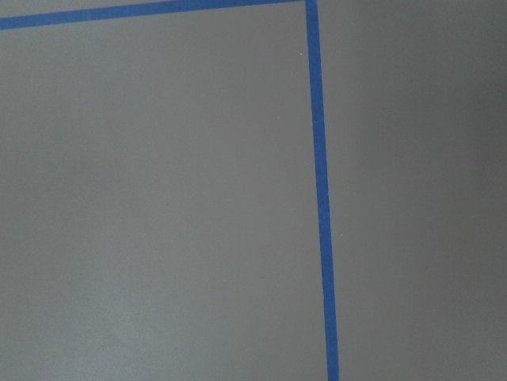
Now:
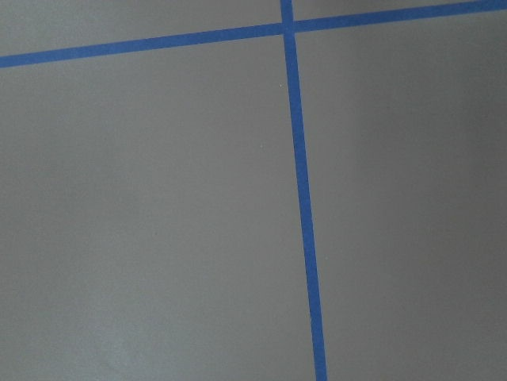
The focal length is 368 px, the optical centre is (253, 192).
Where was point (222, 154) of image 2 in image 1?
[237, 124]
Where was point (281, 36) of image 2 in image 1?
[303, 2]
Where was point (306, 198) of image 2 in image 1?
[323, 172]
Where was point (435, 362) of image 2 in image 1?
[449, 344]
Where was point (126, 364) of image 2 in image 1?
[133, 337]
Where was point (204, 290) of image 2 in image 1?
[215, 264]
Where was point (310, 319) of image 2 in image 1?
[322, 297]
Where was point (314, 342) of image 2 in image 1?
[326, 320]
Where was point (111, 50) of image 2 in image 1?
[125, 13]
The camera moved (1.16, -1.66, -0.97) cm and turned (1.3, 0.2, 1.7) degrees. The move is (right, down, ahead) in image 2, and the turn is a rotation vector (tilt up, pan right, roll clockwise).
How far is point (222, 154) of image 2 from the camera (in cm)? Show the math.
Match in image 1: (237, 124)
Lens distortion: small
Corrected for the turn = (237, 124) rotated by (-1.3, -0.2, -1.7) degrees = (234, 133)
Parallax in y = 133 - 154 = -21 px
Pixels from centre = 133 - 192 = -59 px
Depth = (focal length * move down - pixels from centre * move ahead) / parallax = (368 * (-1.66) - (-59) * (-0.97)) / (-21) = (-610.88 - 57.23) / (-21) = -668.11 / (-21) = 31.8 cm
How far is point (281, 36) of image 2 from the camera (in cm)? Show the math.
Match in image 1: (303, 2)
Lens distortion: small
Corrected for the turn = (303, 2) rotated by (-1.3, -0.2, -1.7) degrees = (296, 11)
Parallax in y = 11 - 36 = -25 px
Pixels from centre = 11 - 192 = -181 px
Depth = (focal length * move down - pixels from centre * move ahead) / parallax = (368 * (-1.66) - (-181) * (-0.97)) / (-25) = (-610.88 - 175.57) / (-25) = -786.45 / (-25) = 31.5 cm
